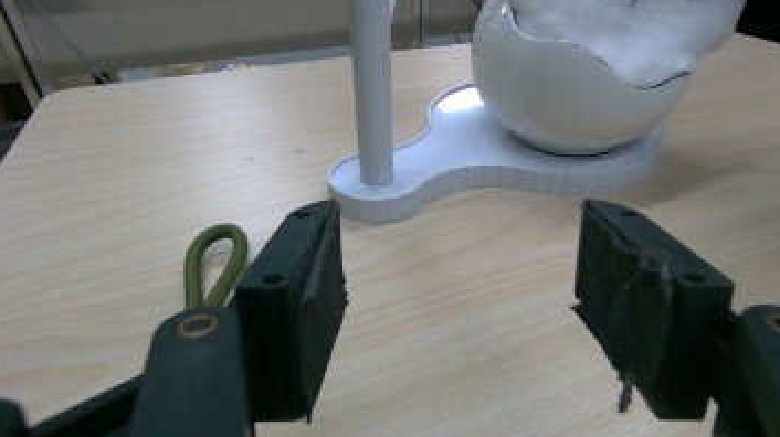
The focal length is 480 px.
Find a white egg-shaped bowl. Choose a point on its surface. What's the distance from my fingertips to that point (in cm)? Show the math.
Where the fingertips would meet: pixel (462, 232), depth: about 11.4 cm
White egg-shaped bowl: pixel (557, 96), depth: about 26.4 cm
Forward = object depth - fingertip depth = 26.4 - 11.4 = 15.0 cm
Right of the fingertips: about 6.5 cm
Down from the fingertips: about -6.6 cm
Total distance = sqrt(forward^2 + right^2 + down^2) = sqrt(15.0^2 + 6.5^2 + (-6.6)^2) = 17.6 cm
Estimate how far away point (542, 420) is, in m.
0.17
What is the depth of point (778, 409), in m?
0.05
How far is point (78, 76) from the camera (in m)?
1.37
